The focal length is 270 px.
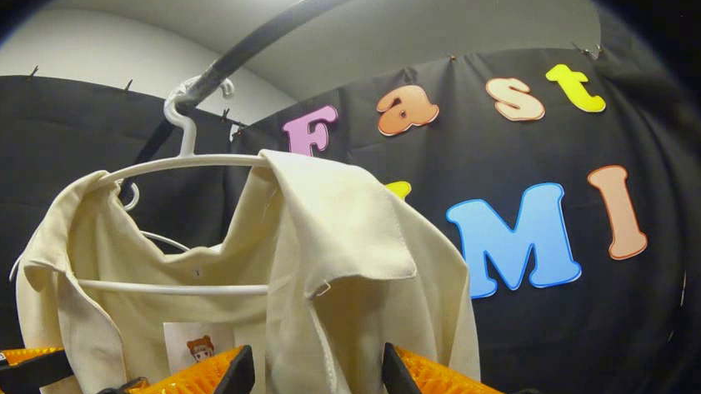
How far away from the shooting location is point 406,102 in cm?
91.9

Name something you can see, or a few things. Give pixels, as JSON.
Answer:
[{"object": "shirt", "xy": [327, 280]}]

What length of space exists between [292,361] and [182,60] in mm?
2675

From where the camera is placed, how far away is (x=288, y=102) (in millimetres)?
2756

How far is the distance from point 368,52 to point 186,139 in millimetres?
2549

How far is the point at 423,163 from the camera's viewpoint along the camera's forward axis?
783 millimetres

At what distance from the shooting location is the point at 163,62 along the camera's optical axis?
160.6 cm

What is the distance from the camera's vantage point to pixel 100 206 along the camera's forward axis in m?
0.129

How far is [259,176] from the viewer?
6.73 inches

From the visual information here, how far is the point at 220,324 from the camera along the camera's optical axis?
14.9cm

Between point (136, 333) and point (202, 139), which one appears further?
point (202, 139)

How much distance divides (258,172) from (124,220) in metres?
0.104

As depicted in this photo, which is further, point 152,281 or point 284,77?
point 284,77

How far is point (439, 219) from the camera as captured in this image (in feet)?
2.243

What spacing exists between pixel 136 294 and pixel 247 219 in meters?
0.099

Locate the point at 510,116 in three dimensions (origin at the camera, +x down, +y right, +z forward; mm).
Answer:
(-308, 506, 701)

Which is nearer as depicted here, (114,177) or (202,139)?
(114,177)

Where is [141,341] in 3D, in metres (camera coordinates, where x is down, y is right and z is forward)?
(0.104, -0.138, 0.110)
